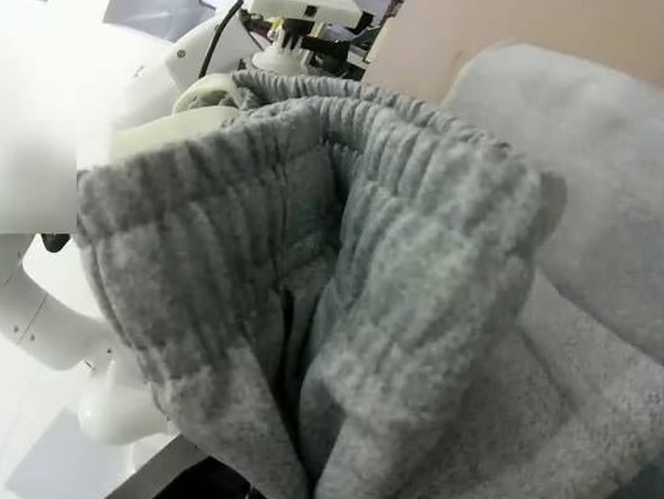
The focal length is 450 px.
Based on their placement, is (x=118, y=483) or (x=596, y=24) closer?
(x=596, y=24)

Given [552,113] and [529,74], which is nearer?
[552,113]

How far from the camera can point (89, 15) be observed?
3.109 m

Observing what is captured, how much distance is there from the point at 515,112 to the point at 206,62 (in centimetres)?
21.1

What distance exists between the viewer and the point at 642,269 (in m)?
0.142

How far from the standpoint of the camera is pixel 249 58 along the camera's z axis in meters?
0.302

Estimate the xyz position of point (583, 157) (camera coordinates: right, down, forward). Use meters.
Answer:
(0.121, -0.044, 0.192)

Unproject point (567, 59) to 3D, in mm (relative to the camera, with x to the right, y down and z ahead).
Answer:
(135, -109, 220)

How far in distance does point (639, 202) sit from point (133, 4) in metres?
4.506

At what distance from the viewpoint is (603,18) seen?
0.200 m

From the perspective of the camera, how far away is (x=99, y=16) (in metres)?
3.143

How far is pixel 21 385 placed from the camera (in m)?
2.295

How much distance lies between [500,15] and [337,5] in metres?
0.146

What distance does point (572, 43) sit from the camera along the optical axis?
22.2 centimetres

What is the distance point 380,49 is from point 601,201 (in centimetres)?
56.1

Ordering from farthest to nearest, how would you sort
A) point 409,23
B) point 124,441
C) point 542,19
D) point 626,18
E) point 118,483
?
point 118,483
point 124,441
point 409,23
point 542,19
point 626,18

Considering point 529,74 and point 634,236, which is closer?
point 634,236

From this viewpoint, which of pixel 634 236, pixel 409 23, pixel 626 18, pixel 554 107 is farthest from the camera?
pixel 409 23

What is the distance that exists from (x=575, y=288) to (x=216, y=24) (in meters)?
0.281

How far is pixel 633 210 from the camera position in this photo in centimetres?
15.5

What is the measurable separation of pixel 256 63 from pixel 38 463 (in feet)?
3.206

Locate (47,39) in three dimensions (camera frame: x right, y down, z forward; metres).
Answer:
(-2.423, -1.778, 3.028)

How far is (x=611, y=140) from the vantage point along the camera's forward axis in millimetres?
177
